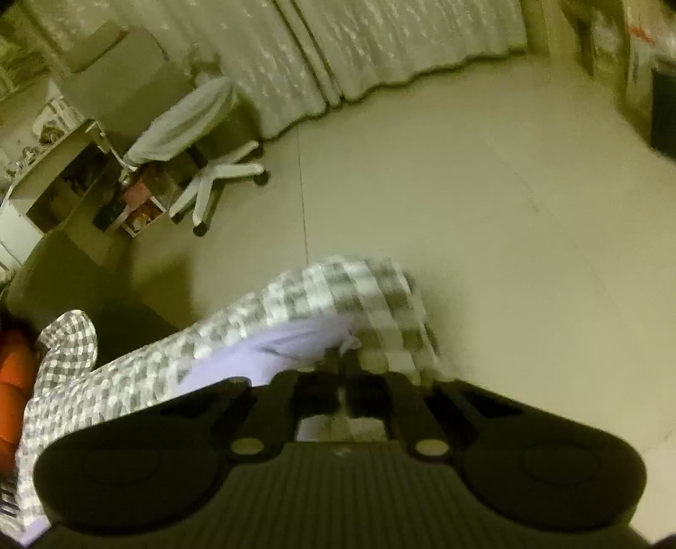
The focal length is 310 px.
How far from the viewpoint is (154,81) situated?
39.90 inches

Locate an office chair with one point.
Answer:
(193, 137)

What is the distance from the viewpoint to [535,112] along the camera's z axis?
866 millimetres

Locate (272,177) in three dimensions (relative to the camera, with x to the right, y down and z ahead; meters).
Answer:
(-0.278, -0.428, 1.239)

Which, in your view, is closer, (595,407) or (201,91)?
(595,407)

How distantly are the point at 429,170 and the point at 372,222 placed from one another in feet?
0.842

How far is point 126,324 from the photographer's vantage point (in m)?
0.590

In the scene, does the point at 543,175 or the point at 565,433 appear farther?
the point at 543,175

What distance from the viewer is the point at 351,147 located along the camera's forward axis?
1142 millimetres

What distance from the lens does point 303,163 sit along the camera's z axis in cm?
120.8

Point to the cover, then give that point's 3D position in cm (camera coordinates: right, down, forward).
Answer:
(338, 287), at (-0.1, 0.5, 23.8)

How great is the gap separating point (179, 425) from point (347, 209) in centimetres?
90.3

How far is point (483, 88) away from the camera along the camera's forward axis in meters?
1.081

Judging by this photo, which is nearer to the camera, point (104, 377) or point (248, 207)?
point (104, 377)

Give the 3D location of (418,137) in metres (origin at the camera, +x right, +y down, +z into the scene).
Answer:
(0.282, -0.514, 1.020)

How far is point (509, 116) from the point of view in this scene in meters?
0.903

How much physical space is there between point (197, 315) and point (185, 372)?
30.64 inches

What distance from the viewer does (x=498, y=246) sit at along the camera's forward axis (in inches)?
25.61

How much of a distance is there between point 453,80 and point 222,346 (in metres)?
1.557
